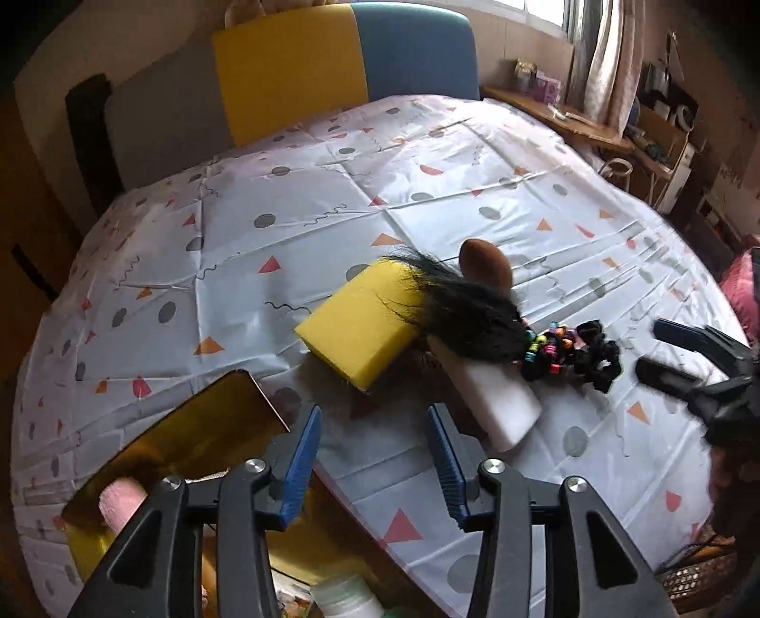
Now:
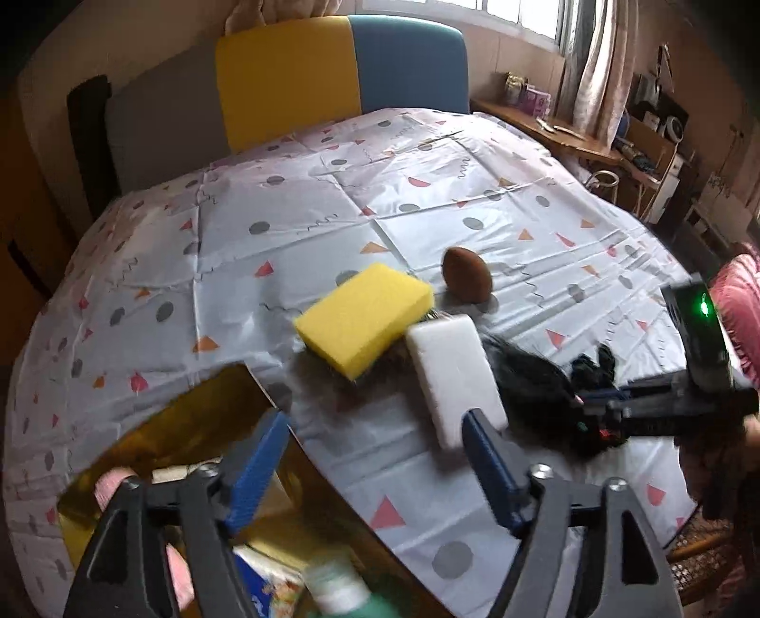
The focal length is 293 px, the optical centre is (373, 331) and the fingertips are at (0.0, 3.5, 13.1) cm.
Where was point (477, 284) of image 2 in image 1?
[496, 278]
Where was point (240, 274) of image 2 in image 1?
[245, 270]
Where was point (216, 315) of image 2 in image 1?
[220, 315]
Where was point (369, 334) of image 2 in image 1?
[379, 337]
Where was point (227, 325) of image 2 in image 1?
[231, 326]
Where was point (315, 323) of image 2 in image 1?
[321, 324]
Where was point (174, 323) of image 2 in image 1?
[176, 325]
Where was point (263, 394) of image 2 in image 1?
[266, 403]
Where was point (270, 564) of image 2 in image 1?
[280, 579]
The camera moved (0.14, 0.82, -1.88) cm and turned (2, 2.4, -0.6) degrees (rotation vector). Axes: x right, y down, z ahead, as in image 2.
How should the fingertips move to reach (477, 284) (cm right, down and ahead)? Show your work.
Match in image 1: (496, 278)
Lens distortion: small
Without the rotation = (496, 278) rotated by (-2, -2.4, 0.6) degrees = (482, 290)
Shift in y = 290 - 284 = 6 px, too small to triangulate
Estimated depth ≈ 27.1 cm
Right of the camera ≈ 10.1 cm
Down from the camera ≈ -4.6 cm
Offset = (right, down, depth) - fingertips = (10.1, -4.6, 27.1) - (0.0, 3.5, 13.1) = (10.1, -8.1, 14.0) cm
Would closing now pinch that exact spot? no
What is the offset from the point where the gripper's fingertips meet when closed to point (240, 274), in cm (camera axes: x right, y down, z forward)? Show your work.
Match in image 1: (245, 270)
Lens distortion: small
Without the rotation = (245, 270) rotated by (-2, -2.4, 0.6) degrees = (232, 278)
Shift in x = 232 - 240 = -8 px, too small to triangulate
Estimated depth ≈ 31.2 cm
Right of the camera ≈ -15.5 cm
Down from the camera ≈ -6.7 cm
Offset = (right, down, depth) - fingertips = (-15.5, -6.7, 31.2) - (0.0, 3.5, 13.1) = (-15.5, -10.2, 18.1) cm
Would closing now pinch that exact spot? no
